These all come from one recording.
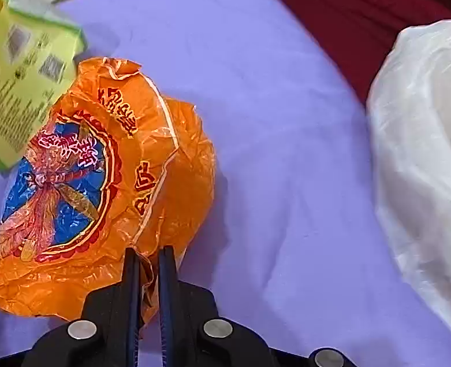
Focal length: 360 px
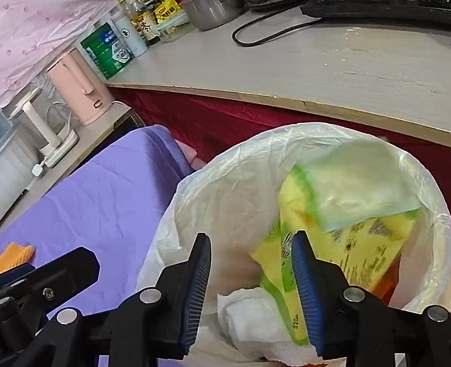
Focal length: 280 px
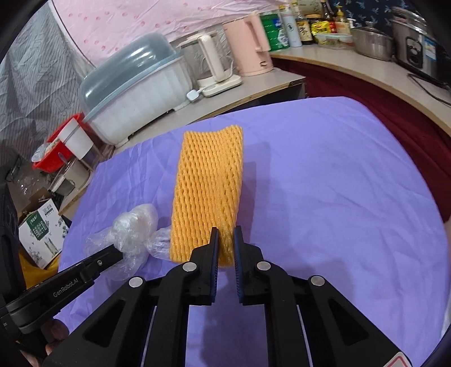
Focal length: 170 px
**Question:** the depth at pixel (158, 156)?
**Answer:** The camera sees pixel (158, 156) at a depth of 301 millimetres.

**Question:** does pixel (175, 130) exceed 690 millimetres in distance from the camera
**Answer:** no

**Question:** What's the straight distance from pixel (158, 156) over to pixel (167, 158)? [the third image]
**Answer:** The distance separating pixel (158, 156) and pixel (167, 158) is roughly 26 millimetres.

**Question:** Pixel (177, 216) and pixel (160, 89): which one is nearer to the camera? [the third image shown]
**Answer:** Out of pixel (177, 216) and pixel (160, 89), closest to the camera is pixel (177, 216).

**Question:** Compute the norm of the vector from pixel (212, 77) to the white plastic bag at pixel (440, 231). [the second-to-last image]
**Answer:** The white plastic bag at pixel (440, 231) lies at a distance from pixel (212, 77) of about 415 millimetres.

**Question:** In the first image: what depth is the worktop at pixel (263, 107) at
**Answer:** The depth of the worktop at pixel (263, 107) is 242 millimetres.

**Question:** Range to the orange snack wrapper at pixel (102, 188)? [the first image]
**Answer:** The range from the camera to the orange snack wrapper at pixel (102, 188) is 132 millimetres.

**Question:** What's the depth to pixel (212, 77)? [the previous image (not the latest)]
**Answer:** Pixel (212, 77) sits 464 millimetres from the camera.

